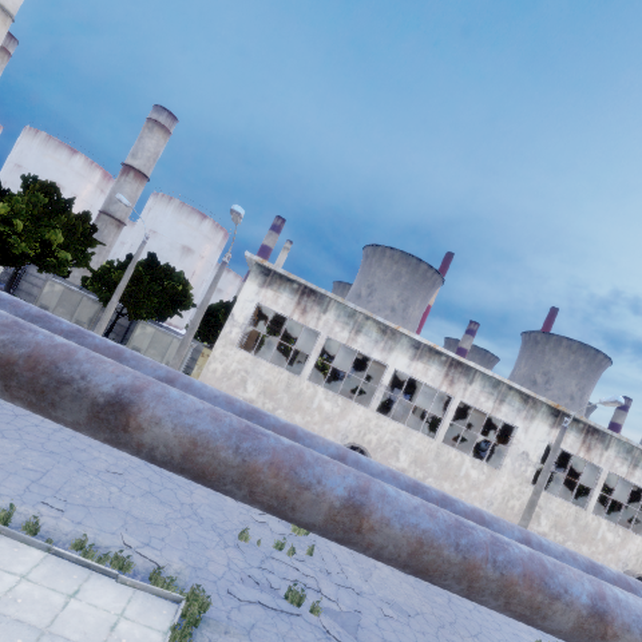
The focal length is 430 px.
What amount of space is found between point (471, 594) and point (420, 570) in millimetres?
477

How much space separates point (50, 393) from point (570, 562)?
5239 millimetres

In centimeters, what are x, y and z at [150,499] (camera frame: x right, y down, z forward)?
(-552, 582, 1354)

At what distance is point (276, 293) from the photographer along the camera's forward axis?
22.7m

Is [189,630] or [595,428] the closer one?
[189,630]

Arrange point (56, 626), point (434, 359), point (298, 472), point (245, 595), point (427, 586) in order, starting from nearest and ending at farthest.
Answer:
point (298, 472)
point (56, 626)
point (245, 595)
point (427, 586)
point (434, 359)

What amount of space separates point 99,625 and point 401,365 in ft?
59.0

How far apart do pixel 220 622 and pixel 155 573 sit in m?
1.83

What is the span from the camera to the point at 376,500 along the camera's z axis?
3.23 metres

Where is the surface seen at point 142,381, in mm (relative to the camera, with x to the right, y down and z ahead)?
(-1343, 467, 3193)

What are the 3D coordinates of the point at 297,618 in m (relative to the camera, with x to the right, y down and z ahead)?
(-0.61, 7.76, 10.71)

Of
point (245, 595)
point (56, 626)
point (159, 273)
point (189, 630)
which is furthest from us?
point (159, 273)

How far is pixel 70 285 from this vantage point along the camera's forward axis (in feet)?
142

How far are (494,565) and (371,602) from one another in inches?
491

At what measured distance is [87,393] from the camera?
2.99 m

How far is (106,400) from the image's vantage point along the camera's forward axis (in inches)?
118

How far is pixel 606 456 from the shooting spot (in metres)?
24.2

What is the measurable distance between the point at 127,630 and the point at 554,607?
807cm

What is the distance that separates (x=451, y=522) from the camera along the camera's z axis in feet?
11.1

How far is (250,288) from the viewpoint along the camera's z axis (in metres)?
22.5

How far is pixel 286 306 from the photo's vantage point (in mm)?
22693

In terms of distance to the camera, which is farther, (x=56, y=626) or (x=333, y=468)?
(x=56, y=626)
